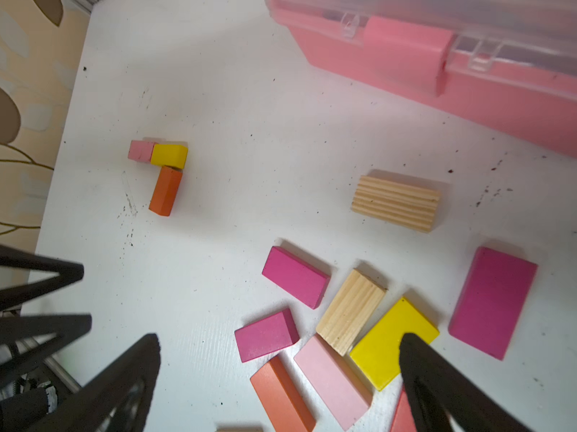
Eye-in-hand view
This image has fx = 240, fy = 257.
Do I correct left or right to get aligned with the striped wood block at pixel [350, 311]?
right
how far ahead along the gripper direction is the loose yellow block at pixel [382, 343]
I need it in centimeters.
6.0
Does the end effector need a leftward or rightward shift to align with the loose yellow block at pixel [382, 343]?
right
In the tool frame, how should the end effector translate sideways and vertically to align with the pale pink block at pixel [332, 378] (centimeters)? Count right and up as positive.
4.5, -10.9
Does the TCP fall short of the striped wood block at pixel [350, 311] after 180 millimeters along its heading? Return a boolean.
False
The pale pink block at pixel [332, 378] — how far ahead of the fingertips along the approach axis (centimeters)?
5.6
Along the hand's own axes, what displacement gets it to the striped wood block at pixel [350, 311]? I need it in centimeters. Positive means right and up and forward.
5.9, -6.5, 7.9
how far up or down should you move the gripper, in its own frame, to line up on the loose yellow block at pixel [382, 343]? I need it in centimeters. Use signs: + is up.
-7.5
